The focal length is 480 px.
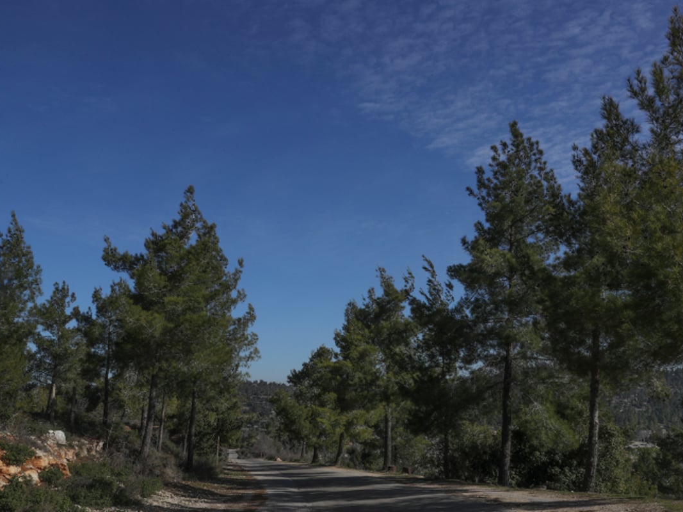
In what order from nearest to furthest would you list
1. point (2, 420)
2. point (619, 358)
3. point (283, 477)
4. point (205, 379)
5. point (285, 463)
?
point (619, 358), point (2, 420), point (205, 379), point (283, 477), point (285, 463)

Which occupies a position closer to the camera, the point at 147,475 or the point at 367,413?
the point at 147,475

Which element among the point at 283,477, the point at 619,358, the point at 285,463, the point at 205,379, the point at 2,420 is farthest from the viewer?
the point at 285,463

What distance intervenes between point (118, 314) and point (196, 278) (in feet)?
12.0

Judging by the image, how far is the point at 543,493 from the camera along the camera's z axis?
1505 cm

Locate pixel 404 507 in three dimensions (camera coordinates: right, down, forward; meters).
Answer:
(1.94, 7.67, 14.70)

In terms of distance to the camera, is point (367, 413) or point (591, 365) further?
point (367, 413)

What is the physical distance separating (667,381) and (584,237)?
18.9ft

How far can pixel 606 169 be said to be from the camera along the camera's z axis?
14687 mm

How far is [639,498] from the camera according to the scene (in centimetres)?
1236

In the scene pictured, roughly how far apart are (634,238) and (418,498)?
10.5 metres

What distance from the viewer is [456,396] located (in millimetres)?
20830

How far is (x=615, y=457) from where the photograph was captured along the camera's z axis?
79.8 feet

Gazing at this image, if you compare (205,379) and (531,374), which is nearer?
(531,374)

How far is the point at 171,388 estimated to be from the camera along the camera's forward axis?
24778 mm

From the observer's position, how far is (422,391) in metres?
23.1

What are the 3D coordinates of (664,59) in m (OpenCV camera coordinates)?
(8.93, -5.44, 13.21)

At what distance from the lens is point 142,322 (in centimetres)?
2021

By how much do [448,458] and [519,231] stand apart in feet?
45.2

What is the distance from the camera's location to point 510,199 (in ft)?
65.9

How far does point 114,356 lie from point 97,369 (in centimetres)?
1251

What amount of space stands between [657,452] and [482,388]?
2374 cm

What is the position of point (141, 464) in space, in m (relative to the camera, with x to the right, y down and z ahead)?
(-8.42, 8.80, 20.51)
